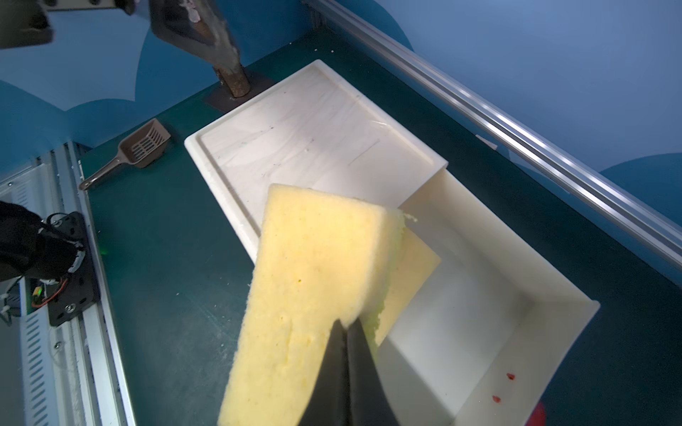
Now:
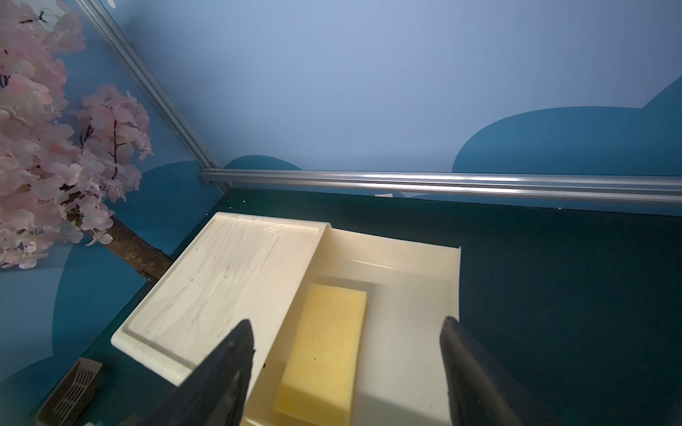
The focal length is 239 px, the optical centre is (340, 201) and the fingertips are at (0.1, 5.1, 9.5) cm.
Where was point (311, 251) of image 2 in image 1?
[414, 185]
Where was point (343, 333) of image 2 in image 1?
[399, 282]
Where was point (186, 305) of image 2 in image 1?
[260, 153]
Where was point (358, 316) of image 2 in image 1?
[422, 277]
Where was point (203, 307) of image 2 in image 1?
[277, 168]
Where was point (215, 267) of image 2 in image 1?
[300, 129]
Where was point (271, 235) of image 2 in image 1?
[372, 131]
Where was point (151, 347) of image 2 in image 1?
[220, 177]
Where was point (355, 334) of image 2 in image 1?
[410, 291]
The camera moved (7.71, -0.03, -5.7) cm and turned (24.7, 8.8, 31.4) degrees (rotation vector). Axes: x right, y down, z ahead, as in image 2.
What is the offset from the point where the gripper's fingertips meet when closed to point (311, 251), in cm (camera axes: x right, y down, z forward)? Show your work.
Match in image 1: (414, 185)
Lens distortion: small
Without the rotation = (414, 185) rotated by (-24.7, -8.8, -31.4) degrees = (387, 258)
Shift in x = 387 - 311 = 76 px
Pixels from centre = 387 - 340 = 47 px
Depth = (focal length × move right - pixels from centre × move ahead) / shift = (239 × 7.71 - 47 × (-5.7)) / 76 = (1842.69 - (-267.9)) / 76 = 2110.59 / 76 = 27.8 cm
Right of the camera ≈ -3.4 cm
Down from the camera ≈ 5.4 cm
Offset = (right, down, depth) - fingertips = (-3.4, 5.4, 27.8) - (0.1, 5.1, 9.5) = (-3.5, 0.3, 18.3) cm
Is that point where the fingertips would close? no
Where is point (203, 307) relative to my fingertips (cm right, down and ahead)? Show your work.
Match in image 1: (277, 168)
Lens distortion: small
Without the rotation = (277, 168) rotated by (-24.7, -8.8, -31.4) degrees = (252, 324)
Shift in x = 252 - 203 = 49 px
Pixels from centre = 252 - 340 = -88 px
Depth = (focal length × move right - pixels from centre × move ahead) / shift = (239 × 7.71 - (-88) × (-5.7)) / 49 = (1842.69 - 501.6) / 49 = 1341.09 / 49 = 27.4 cm
Right of the camera ≈ -15.8 cm
Down from the camera ≈ 11.4 cm
Offset = (right, down, depth) - fingertips = (-15.8, 11.4, 27.4) - (0.1, 5.1, 9.5) = (-15.9, 6.3, 17.9) cm
Is that point where the fingertips would close? no
